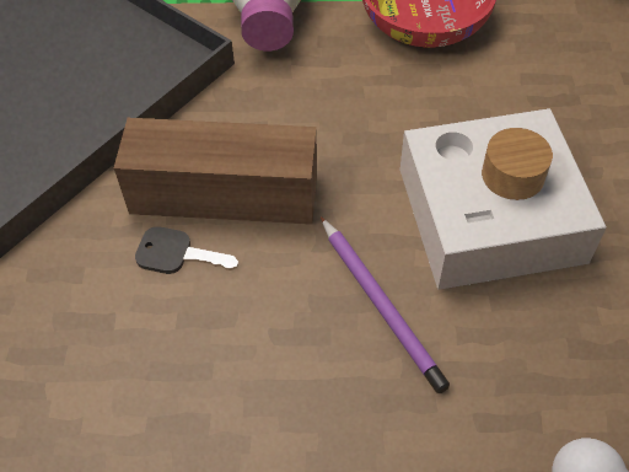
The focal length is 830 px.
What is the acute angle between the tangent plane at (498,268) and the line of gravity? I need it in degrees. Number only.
0
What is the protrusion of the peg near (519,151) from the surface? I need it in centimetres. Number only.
1.7
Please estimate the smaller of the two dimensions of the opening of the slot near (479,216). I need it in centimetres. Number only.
0.5
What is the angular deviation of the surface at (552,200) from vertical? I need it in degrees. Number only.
90
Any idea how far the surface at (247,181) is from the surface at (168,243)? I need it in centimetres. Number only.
5.4
